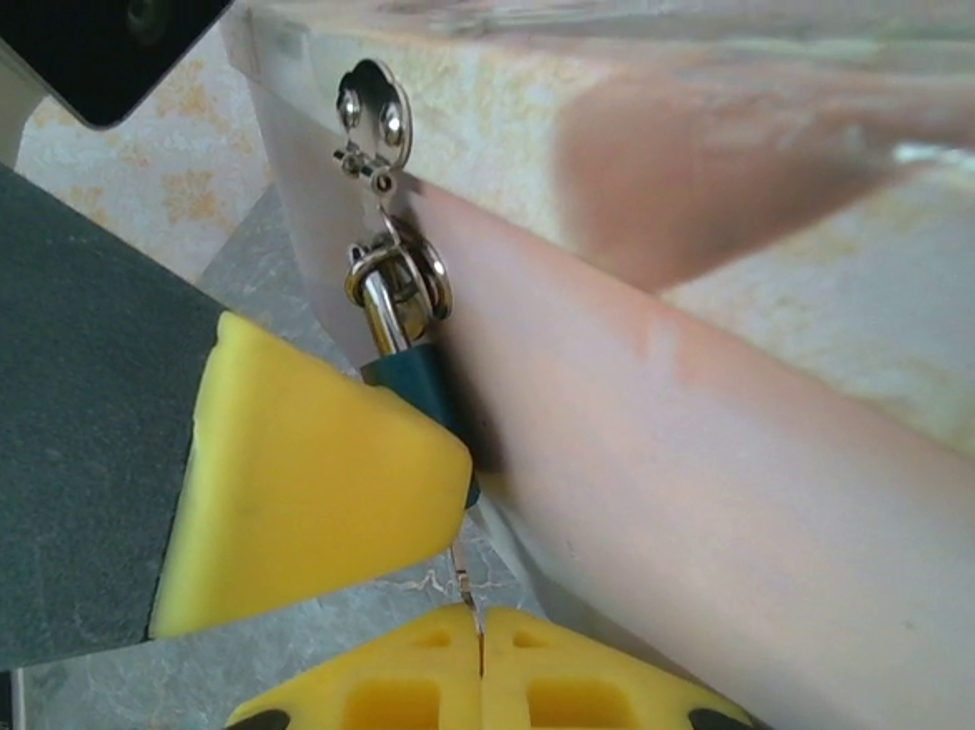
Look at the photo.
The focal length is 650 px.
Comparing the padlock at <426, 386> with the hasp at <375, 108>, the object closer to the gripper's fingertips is the padlock.
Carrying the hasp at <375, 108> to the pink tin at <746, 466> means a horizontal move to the right in the frame.
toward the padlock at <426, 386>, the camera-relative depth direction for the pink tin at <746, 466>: farther
